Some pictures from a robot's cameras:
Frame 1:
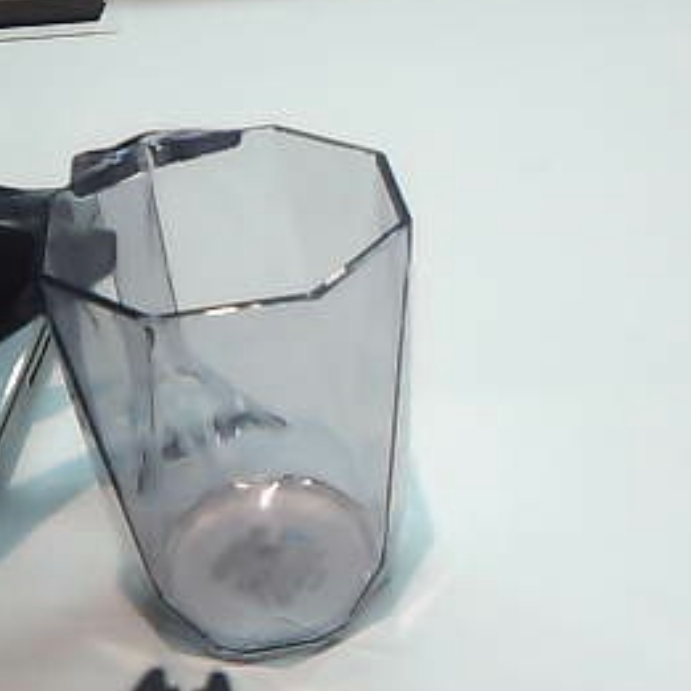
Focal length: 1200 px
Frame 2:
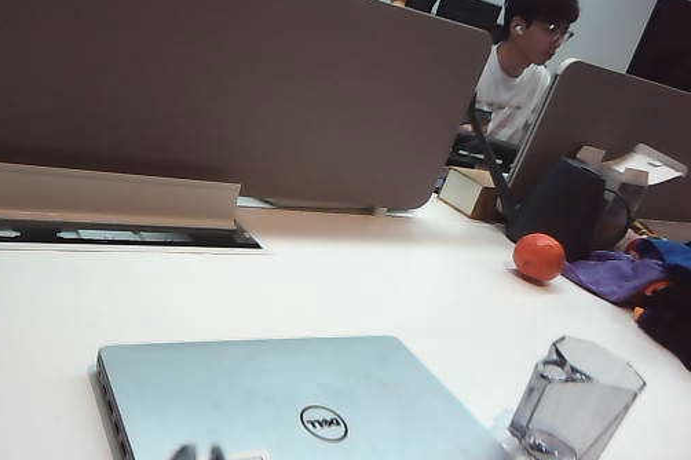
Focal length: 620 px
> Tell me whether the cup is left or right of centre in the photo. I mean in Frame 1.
left
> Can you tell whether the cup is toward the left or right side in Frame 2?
right
